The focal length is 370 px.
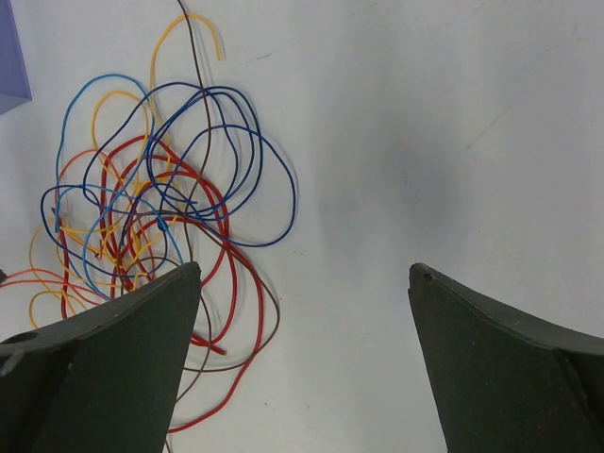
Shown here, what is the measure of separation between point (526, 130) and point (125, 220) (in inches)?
11.91

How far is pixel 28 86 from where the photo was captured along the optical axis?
354mm

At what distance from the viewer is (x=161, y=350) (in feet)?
0.361

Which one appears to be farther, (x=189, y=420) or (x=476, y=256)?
(x=189, y=420)

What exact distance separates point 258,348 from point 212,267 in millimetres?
72

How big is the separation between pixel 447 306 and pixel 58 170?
0.377 meters

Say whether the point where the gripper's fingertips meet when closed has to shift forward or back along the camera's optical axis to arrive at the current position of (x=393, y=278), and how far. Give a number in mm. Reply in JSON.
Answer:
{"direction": "forward", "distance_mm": 87}

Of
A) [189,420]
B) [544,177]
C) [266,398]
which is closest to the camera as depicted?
[544,177]

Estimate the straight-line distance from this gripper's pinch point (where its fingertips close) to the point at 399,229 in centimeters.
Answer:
10.3

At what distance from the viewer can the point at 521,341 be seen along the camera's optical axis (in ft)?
0.239

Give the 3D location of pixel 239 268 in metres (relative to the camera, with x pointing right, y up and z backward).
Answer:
(-0.051, -0.030, -0.280)

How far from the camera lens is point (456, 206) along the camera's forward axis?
217 mm

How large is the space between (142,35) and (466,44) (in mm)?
246

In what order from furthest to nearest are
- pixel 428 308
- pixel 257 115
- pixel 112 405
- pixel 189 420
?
pixel 189 420 → pixel 257 115 → pixel 428 308 → pixel 112 405

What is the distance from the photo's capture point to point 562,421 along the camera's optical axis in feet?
0.205

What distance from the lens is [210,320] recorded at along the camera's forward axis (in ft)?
0.970

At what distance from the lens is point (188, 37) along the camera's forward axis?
278mm

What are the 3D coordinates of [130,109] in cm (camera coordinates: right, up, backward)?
(-14.7, 10.0, -30.7)

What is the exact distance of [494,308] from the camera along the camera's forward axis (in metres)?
0.095

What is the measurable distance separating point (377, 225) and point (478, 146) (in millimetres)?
74

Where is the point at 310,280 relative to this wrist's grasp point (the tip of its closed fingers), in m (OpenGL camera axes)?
(0.005, -0.019, -0.109)

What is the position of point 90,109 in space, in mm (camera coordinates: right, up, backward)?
(-193, 107, -325)

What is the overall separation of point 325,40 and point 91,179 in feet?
0.793

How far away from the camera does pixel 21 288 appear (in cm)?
39.0

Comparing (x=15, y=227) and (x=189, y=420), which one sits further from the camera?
(x=15, y=227)

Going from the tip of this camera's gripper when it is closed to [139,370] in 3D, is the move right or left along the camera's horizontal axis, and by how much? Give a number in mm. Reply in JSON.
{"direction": "left", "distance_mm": 42}

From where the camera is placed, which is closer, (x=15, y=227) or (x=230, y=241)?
(x=230, y=241)
